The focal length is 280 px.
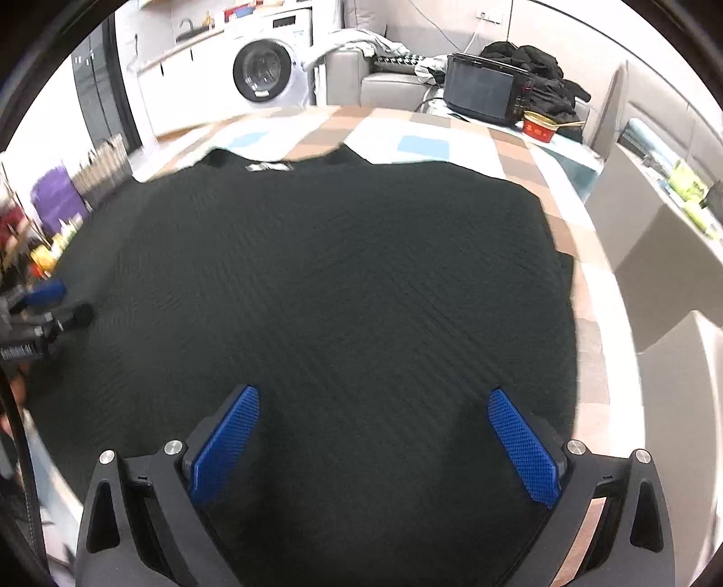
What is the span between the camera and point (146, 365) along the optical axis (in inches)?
5.08

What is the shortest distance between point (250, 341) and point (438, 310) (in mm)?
103

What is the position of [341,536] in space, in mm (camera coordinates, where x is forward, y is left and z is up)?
(90, 14, -96)

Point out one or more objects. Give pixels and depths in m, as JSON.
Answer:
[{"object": "checked tablecloth", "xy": [425, 145], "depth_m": 0.314}, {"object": "red bowl", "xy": [540, 127], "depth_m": 0.614}, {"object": "black box", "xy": [484, 95], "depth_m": 0.623}]

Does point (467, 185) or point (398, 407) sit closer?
point (398, 407)

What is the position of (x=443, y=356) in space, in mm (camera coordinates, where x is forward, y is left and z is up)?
(134, -35, -22)

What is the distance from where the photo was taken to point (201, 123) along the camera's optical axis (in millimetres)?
1714

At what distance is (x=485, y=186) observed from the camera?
0.672 feet

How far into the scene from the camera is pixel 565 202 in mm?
260

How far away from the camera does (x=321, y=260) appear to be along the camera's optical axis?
0.169 metres

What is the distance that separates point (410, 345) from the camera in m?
0.138

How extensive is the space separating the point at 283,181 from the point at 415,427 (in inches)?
9.07

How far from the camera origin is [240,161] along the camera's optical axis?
0.274 metres

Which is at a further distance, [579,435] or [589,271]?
[589,271]

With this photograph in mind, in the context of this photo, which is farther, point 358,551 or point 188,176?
point 188,176

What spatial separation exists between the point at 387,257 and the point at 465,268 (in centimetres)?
4.8

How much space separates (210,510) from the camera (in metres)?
0.090

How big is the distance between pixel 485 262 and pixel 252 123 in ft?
1.589
